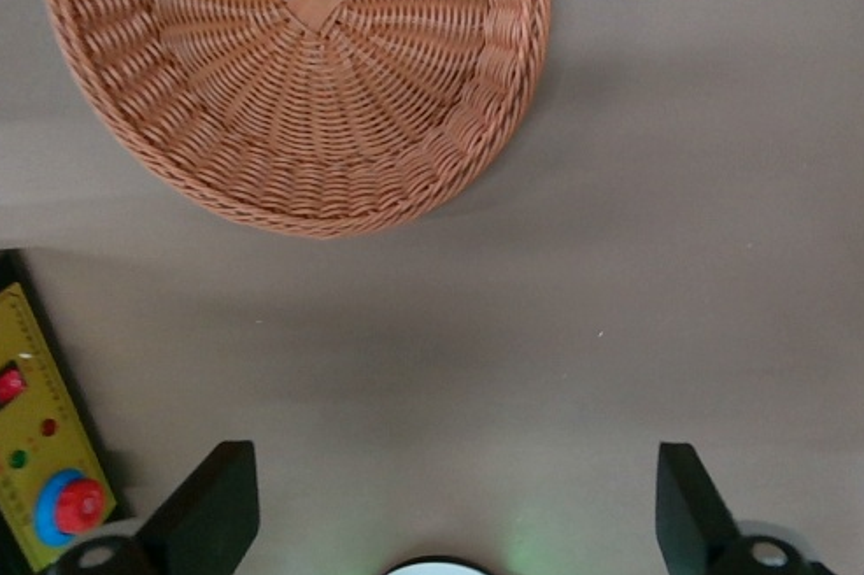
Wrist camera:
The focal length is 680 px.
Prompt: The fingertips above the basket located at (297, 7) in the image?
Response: no

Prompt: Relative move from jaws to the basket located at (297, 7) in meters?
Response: 0.13 left, 0.15 up, 0.31 forward

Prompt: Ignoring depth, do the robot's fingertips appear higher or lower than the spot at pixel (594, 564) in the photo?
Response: higher

